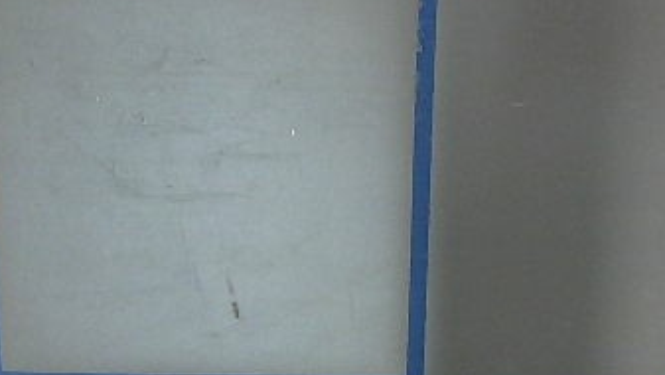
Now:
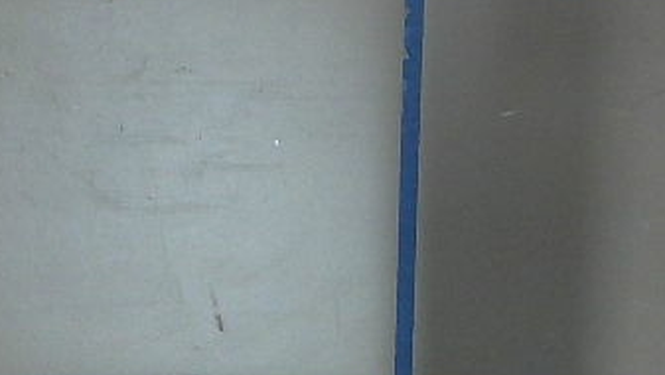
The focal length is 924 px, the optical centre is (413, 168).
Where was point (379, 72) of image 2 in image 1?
[393, 63]
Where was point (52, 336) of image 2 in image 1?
[72, 322]
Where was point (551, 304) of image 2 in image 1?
[561, 293]
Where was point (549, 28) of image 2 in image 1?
[559, 21]
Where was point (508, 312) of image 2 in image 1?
[518, 301]
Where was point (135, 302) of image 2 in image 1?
[153, 289]
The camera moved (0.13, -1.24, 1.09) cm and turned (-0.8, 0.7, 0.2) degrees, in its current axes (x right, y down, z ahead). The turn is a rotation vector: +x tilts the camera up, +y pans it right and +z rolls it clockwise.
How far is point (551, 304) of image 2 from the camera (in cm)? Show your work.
Match in image 1: (561, 293)
Lens distortion: small
Corrected for the turn = (561, 293) rotated by (0.8, -0.7, -0.2) degrees = (550, 279)
Disparity in y = 279 - 304 = -25 px
Pixels from centre = 279 - 168 = 111 px
Depth = (focal length * move down - pixels from centre * move ahead) / disparity = (924 * (-1.24) - 111 * 1.09) / (-25) = (-1145.76 - 120.99) / (-25) = -1266.75 / (-25) = 50.7 cm
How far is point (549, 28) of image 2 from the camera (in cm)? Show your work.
Match in image 1: (559, 21)
Lens distortion: small
Corrected for the turn = (559, 21) rotated by (0.8, -0.7, -0.2) degrees = (547, 8)
Disparity in y = 8 - 28 = -20 px
Pixels from centre = 8 - 168 = -160 px
Depth = (focal length * move down - pixels from centre * move ahead) / disparity = (924 * (-1.24) - (-160) * 1.09) / (-20) = (-1145.76 - (-174.4)) / (-20) = -971.36 / (-20) = 48.6 cm
